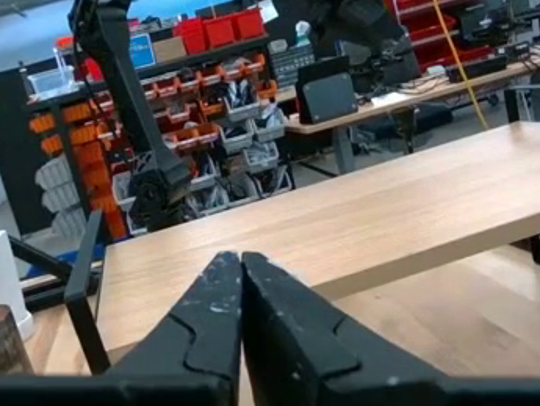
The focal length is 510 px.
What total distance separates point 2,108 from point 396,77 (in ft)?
11.072

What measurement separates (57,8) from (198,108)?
10.045 feet

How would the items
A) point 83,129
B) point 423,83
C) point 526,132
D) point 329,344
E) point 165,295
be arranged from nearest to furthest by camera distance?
point 329,344
point 165,295
point 526,132
point 83,129
point 423,83

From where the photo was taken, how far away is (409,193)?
0.387 meters

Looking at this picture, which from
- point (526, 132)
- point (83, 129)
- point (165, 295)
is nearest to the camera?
point (165, 295)

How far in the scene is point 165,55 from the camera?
232.1 cm

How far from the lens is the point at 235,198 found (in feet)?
8.203

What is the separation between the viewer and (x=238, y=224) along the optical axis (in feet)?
1.337

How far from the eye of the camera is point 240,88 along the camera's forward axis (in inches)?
93.77

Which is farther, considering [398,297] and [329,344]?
[398,297]

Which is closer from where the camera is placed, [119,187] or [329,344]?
[329,344]

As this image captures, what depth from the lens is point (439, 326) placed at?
48.4 cm

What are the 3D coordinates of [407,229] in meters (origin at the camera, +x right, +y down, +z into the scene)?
(0.080, 0.015, 0.320)

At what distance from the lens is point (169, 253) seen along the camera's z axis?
0.376m

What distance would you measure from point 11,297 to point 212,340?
25.46 inches

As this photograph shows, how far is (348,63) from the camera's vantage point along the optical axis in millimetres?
2464

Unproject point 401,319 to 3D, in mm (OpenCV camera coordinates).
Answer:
(120, 108, 507)

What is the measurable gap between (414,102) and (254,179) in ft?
2.673

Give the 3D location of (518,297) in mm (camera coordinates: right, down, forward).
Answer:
(222, 85, 505)

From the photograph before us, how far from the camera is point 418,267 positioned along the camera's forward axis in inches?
11.29

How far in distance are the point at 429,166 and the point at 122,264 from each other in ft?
0.855

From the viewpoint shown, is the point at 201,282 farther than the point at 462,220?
No

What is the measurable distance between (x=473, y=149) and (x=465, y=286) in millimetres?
153
